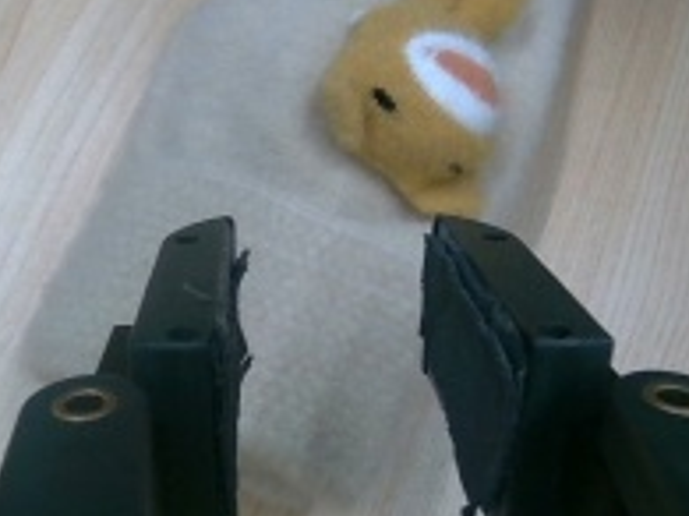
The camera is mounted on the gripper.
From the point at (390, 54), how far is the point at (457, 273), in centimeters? approximately 6.9cm
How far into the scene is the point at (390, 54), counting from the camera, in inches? approximately 6.1in
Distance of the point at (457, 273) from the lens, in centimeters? approximately 10.2cm
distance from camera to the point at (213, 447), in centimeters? approximately 8.1cm
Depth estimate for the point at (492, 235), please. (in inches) approximately 4.3in
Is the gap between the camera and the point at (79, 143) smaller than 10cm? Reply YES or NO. NO
